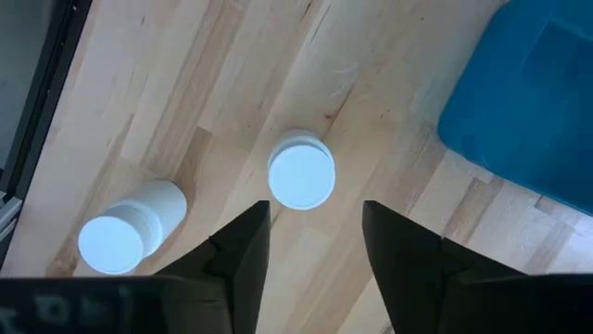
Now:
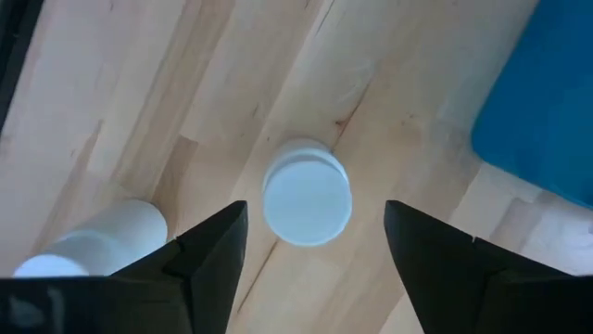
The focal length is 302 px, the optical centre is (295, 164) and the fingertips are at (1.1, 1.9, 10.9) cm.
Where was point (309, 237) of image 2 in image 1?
[303, 201]
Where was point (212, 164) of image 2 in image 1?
[224, 150]
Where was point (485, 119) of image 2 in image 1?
[449, 114]
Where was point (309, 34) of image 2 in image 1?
[304, 43]
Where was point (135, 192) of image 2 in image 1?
[160, 174]
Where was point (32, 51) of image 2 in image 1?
[77, 58]
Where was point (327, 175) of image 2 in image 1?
[317, 158]
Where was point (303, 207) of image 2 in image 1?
[299, 179]
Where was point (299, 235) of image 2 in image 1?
[296, 200]
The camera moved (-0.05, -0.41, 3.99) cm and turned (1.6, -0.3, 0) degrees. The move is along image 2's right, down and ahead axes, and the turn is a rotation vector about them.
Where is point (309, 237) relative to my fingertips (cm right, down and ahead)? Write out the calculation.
Same point in image 1: (303, 201)
Lens distortion: small
Without the rotation = (303, 201) rotated by (-1.6, 0.3, 0) degrees = (305, 210)
Shift in y = 210 - 237 = -27 px
Pixels from centre = 210 - 164 = 46 px
Depth = (focal length * move down - pixels from centre * move ahead) / shift = (302 * (-0.41) - 46 * 3.99) / (-27) = (-123.82 - 183.54) / (-27) = -307.36 / (-27) = 11.4 cm
Right of the camera = (x - centre x) * depth / focal length = (309 - 295) * 11.4 / 302 = 0.5 cm
Down from the camera = (y - centre y) * depth / focal length = (237 - 164) * 11.4 / 302 = 2.8 cm
Offset = (right, down, depth) - fingertips = (0.5, 2.8, 11.4) - (1.1, 1.9, 10.9) = (-0.6, 0.9, 0.5) cm
Between the fingers? maybe
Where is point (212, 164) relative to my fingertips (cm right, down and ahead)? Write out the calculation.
Same point in image 1: (224, 150)
Lens distortion: small
Without the rotation = (224, 150) rotated by (-1.6, 0.3, 0) degrees = (226, 158)
Shift in x = 226 - 212 = 14 px
Pixels from centre = 226 - 295 = -69 px
Depth = (focal length * move right - pixels from centre * move ahead) / shift = (302 * (-0.05) - (-69) * 3.99) / 14 = (-15.1 - (-275.31)) / 14 = 260.21 / 14 = 18.6 cm
Right of the camera = (x - centre x) * depth / focal length = (212 - 295) * 18.6 / 302 = -5.1 cm
Down from the camera = (y - centre y) * depth / focal length = (164 - 164) * 18.6 / 302 = 0.0 cm
Offset = (right, down, depth) - fingertips = (-5.1, 0.0, 18.6) - (1.1, 1.9, 10.9) = (-6.2, -1.9, 7.7) cm
Between the fingers? no
